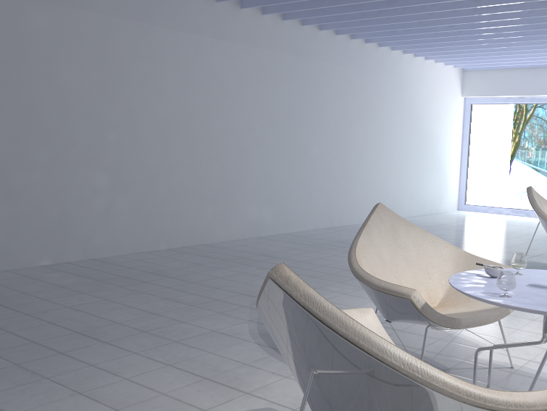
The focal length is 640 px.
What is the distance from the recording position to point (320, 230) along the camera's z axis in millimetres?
8003

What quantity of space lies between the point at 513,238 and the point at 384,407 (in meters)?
6.85

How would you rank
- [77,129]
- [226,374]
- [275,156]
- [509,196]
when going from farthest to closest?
[509,196] → [275,156] → [77,129] → [226,374]

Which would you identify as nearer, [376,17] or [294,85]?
[376,17]

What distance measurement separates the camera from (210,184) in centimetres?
669

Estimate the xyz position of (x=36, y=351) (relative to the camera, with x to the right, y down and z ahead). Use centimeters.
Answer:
(-115, 71, 317)

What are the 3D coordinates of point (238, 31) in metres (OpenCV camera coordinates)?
(-0.36, -1.83, 6.81)

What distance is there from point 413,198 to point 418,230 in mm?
6819

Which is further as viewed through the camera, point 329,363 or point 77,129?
point 77,129

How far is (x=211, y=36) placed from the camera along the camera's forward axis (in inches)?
257

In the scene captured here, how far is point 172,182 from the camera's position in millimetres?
6300

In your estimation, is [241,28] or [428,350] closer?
[428,350]

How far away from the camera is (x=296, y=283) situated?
60.0 inches

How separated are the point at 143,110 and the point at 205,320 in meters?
2.77

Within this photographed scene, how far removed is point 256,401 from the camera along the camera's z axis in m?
2.62

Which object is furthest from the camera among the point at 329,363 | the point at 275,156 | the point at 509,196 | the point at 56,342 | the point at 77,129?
the point at 509,196

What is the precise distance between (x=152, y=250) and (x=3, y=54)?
2181mm

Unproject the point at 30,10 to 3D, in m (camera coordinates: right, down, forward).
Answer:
(-1.88, -1.50, 5.06)

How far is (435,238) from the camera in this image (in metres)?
3.43

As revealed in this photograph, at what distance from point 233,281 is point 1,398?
2434 mm

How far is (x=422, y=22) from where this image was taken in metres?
7.35

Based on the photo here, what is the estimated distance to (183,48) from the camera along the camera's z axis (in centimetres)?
626

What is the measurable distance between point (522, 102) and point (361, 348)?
10.2m
